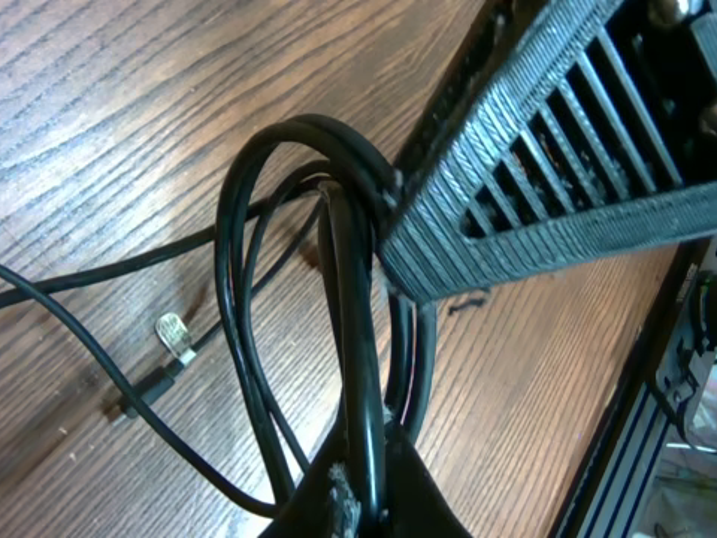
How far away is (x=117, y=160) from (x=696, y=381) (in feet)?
1.414

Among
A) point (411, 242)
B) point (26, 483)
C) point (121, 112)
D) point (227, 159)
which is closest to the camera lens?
point (411, 242)

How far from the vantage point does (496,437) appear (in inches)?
12.03

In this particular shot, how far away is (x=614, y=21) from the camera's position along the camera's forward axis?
7.5 centimetres

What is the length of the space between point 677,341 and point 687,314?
27 millimetres

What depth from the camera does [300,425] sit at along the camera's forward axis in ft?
0.778

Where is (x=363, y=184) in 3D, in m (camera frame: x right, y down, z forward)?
(0.001, -0.014, 0.083)

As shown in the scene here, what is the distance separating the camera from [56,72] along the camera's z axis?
0.629 feet

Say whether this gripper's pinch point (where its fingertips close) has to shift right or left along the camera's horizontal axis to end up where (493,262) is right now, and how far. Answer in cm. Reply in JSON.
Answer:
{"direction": "right", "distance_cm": 2.0}

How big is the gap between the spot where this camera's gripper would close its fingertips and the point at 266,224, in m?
0.144

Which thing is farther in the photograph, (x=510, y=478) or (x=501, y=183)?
(x=510, y=478)

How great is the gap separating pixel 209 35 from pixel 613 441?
368 millimetres

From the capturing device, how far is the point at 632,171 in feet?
0.258

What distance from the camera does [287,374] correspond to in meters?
0.235

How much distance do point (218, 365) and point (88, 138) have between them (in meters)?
0.107

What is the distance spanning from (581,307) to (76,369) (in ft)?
1.062

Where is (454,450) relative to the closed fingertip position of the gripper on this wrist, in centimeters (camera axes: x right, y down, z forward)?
(5.5, 7.4, 19.2)

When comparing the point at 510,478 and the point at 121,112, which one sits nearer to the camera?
the point at 121,112

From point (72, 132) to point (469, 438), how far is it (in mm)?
259

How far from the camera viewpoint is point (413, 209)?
0.077 m

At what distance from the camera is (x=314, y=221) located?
0.247 meters

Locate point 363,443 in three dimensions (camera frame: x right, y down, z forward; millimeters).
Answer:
(1, 25, 69)

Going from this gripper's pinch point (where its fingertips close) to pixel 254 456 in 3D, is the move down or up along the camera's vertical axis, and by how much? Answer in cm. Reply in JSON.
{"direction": "down", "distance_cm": 5.2}

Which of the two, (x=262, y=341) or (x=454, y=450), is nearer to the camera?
(x=262, y=341)

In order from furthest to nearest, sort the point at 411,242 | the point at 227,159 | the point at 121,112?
the point at 227,159
the point at 121,112
the point at 411,242

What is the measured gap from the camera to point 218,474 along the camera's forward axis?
0.214 meters

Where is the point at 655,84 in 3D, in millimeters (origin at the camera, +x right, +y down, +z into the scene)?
(50, -31, 79)
